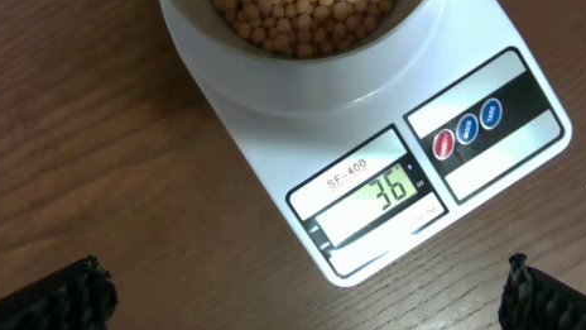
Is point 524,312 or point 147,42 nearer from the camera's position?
point 524,312

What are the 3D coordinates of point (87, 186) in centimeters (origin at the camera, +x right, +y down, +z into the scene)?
(-12.0, 1.2, 24.5)

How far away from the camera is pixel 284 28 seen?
0.585ft

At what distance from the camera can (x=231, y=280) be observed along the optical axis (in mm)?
239

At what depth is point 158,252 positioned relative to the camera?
0.242 m

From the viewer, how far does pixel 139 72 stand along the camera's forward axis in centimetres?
24.0

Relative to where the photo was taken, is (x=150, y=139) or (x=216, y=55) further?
(x=150, y=139)

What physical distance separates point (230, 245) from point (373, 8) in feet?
0.488

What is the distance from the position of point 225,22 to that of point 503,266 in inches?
7.69

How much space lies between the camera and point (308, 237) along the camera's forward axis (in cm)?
21.5

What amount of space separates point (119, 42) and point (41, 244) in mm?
128

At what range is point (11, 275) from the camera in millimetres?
251

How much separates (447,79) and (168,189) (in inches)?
6.49

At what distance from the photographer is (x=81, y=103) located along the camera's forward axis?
0.244 metres

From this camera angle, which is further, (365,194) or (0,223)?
(0,223)

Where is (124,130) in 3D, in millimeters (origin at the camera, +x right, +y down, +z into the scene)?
(-98, -20, 242)

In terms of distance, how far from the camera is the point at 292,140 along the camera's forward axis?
20.9cm

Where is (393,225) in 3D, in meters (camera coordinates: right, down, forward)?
(0.052, 0.031, 0.213)

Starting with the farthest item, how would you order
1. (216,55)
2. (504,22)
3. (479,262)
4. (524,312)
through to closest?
(479,262) → (504,22) → (216,55) → (524,312)

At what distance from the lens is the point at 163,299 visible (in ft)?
0.797

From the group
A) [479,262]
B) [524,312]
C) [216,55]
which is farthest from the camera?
[479,262]

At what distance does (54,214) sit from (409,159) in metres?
0.206

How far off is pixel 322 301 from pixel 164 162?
0.120m
